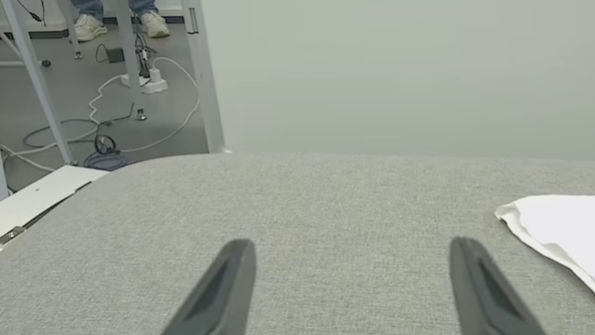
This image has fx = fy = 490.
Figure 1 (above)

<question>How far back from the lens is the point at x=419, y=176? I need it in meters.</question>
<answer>0.416</answer>
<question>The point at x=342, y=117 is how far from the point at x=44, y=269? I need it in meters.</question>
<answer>0.471</answer>
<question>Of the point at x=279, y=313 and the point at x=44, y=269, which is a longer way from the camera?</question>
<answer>point at x=44, y=269</answer>
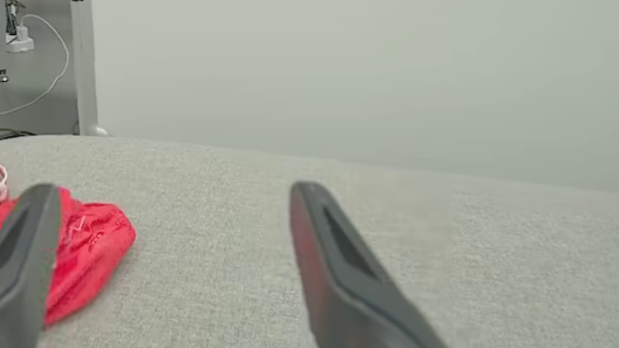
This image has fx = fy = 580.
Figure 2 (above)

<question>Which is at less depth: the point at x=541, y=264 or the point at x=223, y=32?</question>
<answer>point at x=541, y=264</answer>
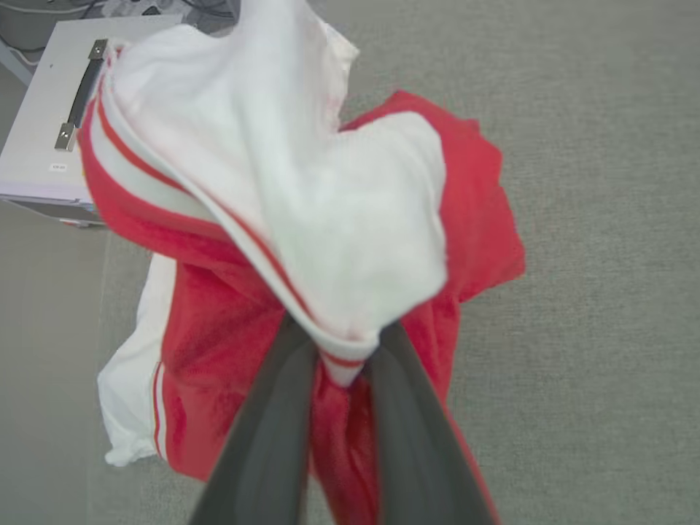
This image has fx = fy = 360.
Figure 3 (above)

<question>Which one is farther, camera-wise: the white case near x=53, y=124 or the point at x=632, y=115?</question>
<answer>white case near x=53, y=124</answer>
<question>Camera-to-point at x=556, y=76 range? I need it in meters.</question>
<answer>0.217</answer>
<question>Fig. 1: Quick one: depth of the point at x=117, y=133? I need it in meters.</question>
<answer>1.581</answer>
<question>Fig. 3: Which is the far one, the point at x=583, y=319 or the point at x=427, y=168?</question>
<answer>point at x=583, y=319</answer>
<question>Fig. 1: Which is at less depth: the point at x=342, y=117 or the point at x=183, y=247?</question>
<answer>point at x=183, y=247</answer>
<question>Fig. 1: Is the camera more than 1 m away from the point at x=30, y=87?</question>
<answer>yep</answer>
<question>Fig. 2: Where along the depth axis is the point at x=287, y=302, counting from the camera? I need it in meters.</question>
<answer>0.321</answer>
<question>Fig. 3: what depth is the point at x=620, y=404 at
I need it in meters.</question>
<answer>0.177</answer>
